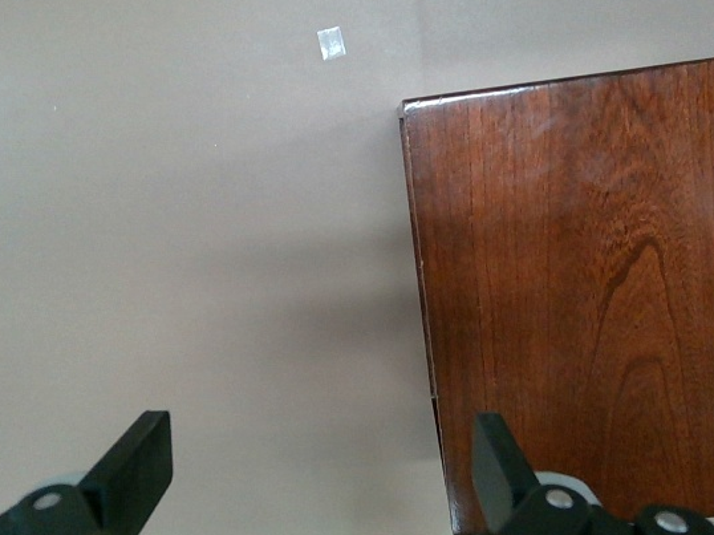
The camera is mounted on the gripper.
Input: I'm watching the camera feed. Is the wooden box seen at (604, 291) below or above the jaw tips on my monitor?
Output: Above.
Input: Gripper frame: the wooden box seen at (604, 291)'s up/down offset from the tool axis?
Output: 2 millimeters up.
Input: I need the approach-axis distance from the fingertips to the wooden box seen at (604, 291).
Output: 197 millimeters.
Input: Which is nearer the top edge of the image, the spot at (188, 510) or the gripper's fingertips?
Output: The gripper's fingertips.
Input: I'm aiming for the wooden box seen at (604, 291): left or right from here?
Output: Right.
